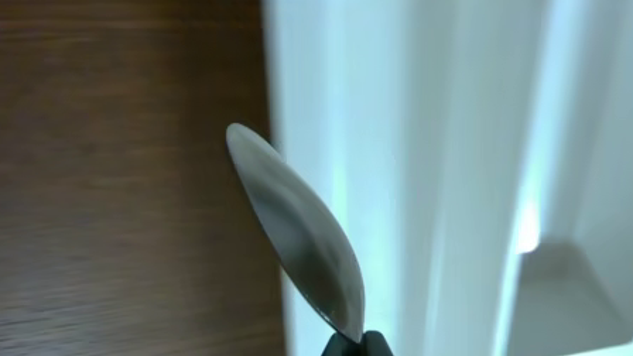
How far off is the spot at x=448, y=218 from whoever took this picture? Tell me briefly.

Somewhere near 20.9 centimeters.

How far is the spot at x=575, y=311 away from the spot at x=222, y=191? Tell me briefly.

Around 19.2 centimeters, point to point.

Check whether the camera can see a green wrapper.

No

